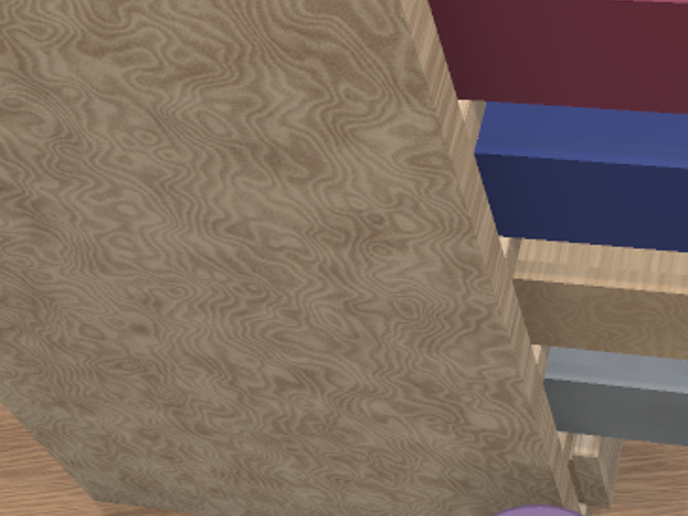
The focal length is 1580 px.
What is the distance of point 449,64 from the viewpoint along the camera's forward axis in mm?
480

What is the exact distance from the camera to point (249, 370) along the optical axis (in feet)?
2.128

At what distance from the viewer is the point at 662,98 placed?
46.7cm

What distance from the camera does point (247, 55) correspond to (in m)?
0.456

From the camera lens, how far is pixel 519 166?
51.8cm

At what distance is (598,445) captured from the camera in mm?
703
